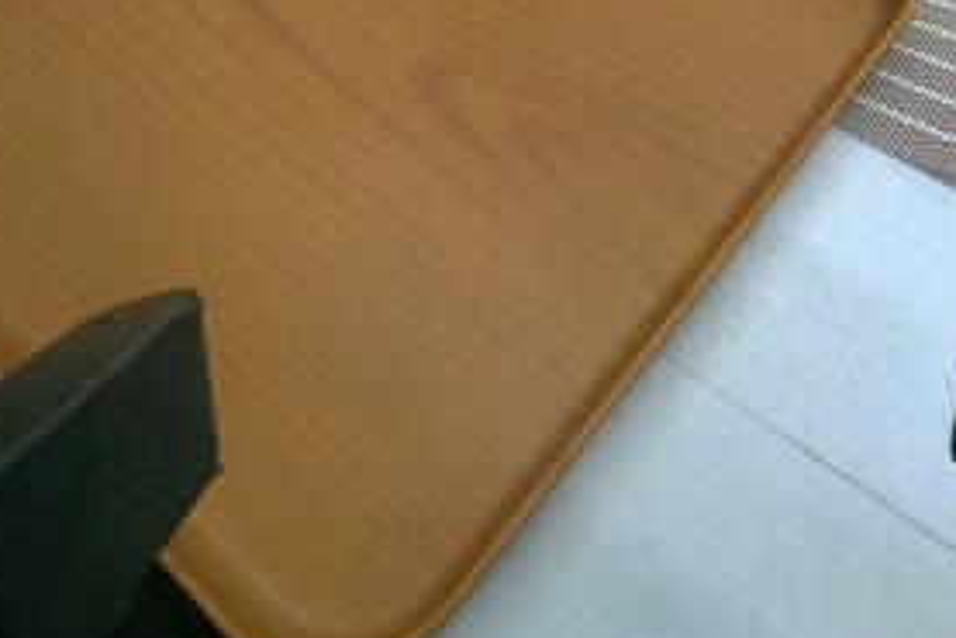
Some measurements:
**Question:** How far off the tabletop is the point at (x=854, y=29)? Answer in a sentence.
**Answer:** The point at (x=854, y=29) is 0 mm above the tabletop.

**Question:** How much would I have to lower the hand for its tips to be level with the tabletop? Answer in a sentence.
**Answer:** The tool tip's height over the tabletop is 75 mm.

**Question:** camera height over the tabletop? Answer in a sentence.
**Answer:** The camera is 178 mm above the tabletop.

